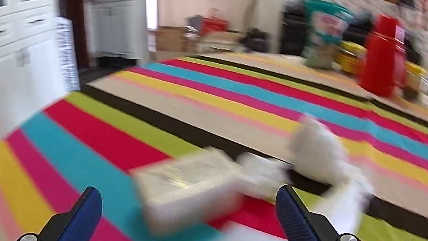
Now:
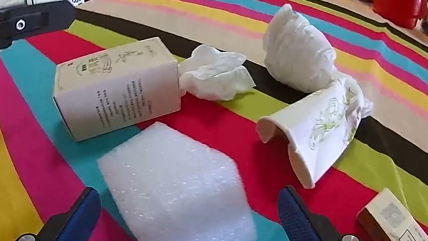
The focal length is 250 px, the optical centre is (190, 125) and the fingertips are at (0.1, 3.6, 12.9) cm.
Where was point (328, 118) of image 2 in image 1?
[346, 209]
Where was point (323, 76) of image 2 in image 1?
[338, 172]
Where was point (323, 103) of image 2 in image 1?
[341, 198]
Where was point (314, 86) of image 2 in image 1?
[331, 180]
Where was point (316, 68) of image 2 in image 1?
[333, 166]
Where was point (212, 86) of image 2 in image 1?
[265, 190]
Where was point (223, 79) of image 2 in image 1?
[272, 184]
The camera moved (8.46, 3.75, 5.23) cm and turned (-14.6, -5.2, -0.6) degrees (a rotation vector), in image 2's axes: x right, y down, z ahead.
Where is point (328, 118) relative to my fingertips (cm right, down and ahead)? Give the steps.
Same point in image 1: (346, 209)
Lens distortion: too large to triangulate
Depth ≈ 15.3 cm
Right of the camera ≈ 9.5 cm
Down from the camera ≈ -0.5 cm
From the fingertips = (right, down, depth) - fingertips = (9.5, -0.5, 15.3) - (0.1, 3.6, 12.9) = (9.4, -4.1, 2.4) cm
If I closed now, would that point be between the fingertips? no
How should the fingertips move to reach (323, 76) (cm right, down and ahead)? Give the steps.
Same point in image 1: (338, 172)
Lens distortion: too large to triangulate
Depth ≈ 20.5 cm
Right of the camera ≈ 12.4 cm
Down from the camera ≈ -4.5 cm
From the fingertips = (right, down, depth) - fingertips = (12.4, -4.5, 20.5) - (0.1, 3.6, 12.9) = (12.3, -8.1, 7.6) cm
If I closed now, would that point be between the fingertips? no
